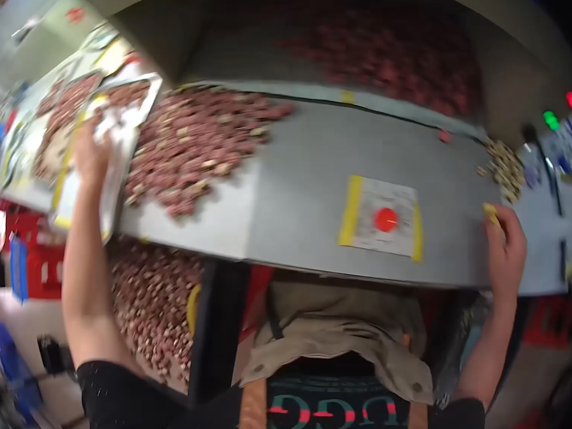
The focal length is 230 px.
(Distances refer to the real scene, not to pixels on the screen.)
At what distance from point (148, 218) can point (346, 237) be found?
288 millimetres

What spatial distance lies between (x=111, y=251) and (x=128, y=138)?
33.6 cm

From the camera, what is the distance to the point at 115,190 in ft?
1.01

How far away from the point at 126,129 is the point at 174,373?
0.58 meters

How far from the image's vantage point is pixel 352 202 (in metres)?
0.28

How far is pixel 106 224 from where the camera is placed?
0.30 m

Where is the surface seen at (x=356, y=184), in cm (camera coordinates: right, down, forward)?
(9.1, -3.8, 28.7)

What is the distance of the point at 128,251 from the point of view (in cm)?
49.7

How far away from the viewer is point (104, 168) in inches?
10.84

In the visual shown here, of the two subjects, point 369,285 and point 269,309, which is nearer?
point 369,285

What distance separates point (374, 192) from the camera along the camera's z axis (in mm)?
281

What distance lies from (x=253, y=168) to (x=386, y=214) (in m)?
0.18

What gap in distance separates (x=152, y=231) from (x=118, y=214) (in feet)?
0.25

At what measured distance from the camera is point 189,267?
45.7 cm

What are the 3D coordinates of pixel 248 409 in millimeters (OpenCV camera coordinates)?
(-29, 185, 160)

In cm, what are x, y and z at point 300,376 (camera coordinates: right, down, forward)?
(2.1, 17.6, 20.8)

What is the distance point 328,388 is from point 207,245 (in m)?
0.24

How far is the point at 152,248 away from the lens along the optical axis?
0.49 metres

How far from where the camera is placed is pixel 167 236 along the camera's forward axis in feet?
1.00
